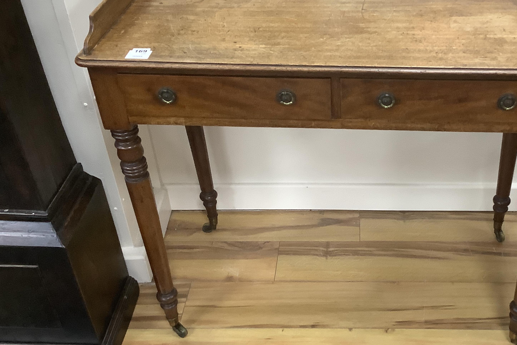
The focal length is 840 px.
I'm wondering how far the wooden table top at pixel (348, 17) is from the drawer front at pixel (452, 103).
about 0.28 m

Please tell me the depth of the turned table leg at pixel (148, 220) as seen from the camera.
about 1.83 m

